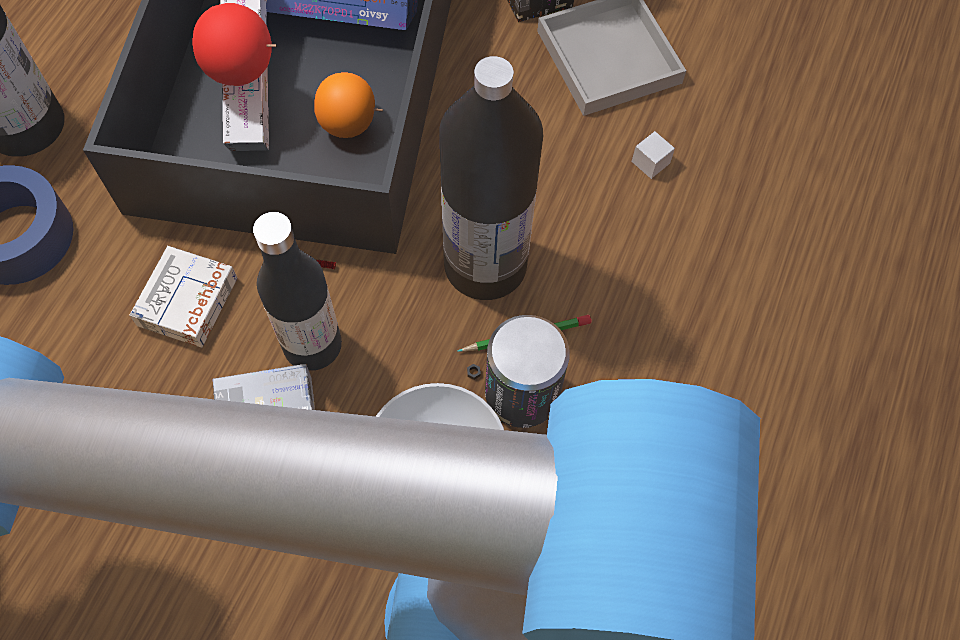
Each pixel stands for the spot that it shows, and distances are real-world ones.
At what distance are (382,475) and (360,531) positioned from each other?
3.2 cm

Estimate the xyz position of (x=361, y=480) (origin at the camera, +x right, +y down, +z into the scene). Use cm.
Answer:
(-6.2, 8.4, 51.4)

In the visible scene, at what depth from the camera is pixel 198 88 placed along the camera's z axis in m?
1.129

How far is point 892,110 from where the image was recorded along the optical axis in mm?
1135

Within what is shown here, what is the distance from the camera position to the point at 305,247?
104.7 cm

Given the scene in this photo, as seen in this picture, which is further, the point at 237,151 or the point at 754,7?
the point at 754,7

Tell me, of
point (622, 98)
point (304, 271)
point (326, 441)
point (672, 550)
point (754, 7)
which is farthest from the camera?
point (754, 7)

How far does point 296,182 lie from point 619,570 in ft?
2.011

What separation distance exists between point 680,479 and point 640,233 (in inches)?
25.13

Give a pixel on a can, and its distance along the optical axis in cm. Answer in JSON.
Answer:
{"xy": [525, 369], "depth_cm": 87.3}

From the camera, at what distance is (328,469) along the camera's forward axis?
0.524 metres

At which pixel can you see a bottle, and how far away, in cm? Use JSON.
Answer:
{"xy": [295, 296], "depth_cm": 85.2}

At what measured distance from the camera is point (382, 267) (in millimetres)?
1038

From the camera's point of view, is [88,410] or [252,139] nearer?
[88,410]

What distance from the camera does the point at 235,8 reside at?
99.3cm

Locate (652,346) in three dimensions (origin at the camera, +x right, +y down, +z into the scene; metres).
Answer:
(0.176, 0.027, 1.005)

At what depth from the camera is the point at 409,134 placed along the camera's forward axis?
101.5cm

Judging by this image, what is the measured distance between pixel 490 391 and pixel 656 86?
1.432 ft

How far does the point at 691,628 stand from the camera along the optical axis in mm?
423
